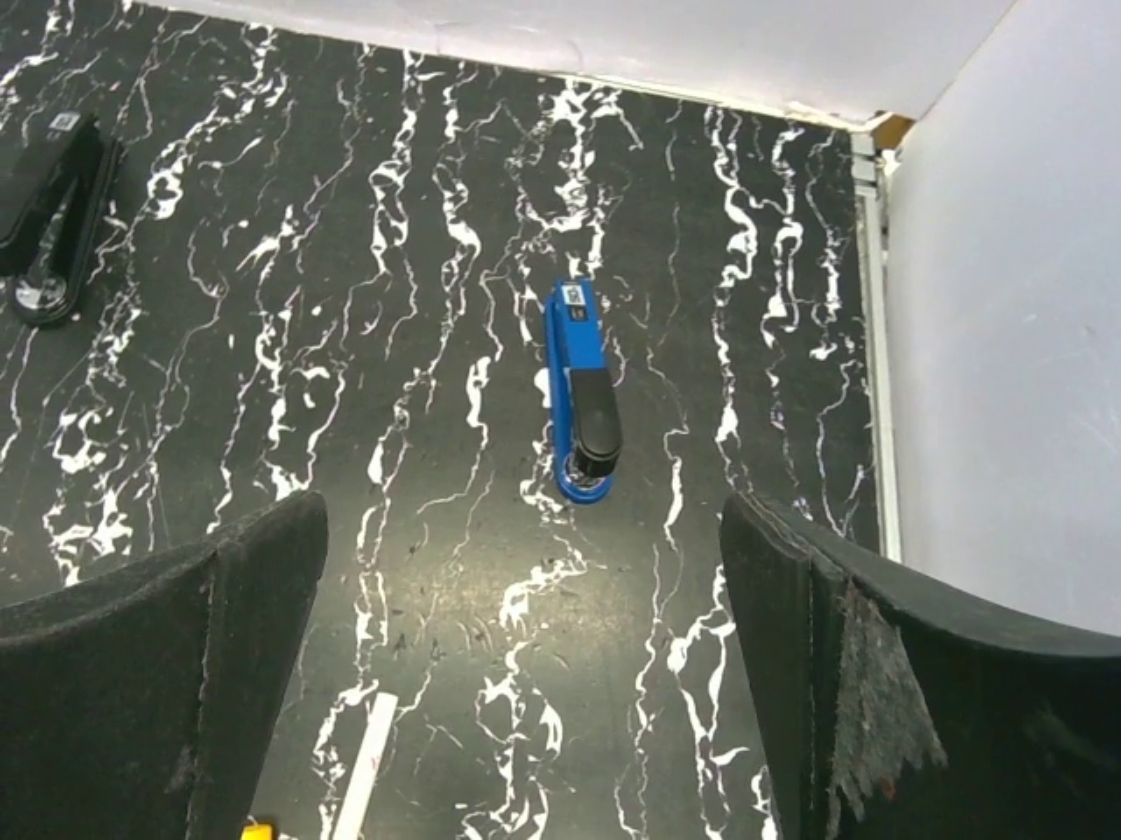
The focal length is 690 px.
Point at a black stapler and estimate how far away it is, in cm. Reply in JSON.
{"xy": [67, 165], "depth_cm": 45.2}
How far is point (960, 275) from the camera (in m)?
0.499
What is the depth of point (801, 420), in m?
0.498
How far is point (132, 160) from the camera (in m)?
0.503
